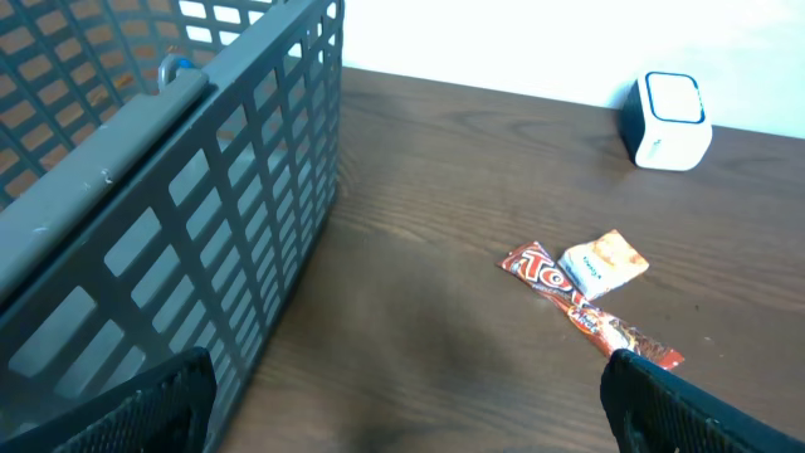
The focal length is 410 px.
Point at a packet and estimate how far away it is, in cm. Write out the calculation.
Position in the image: (601, 263)
Edges: (590, 243), (616, 286)
Size in the image = √((616 − 590)² + (286 − 243)²) = 50 px
Physical size ≈ 4.9 cm
Distance from the camera = focal length × physical size ÷ size in the image = 410 × 4.9 ÷ 50 = 40.2 cm
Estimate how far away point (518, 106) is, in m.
0.634
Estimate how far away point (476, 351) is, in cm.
37.4
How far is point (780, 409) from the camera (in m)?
0.352
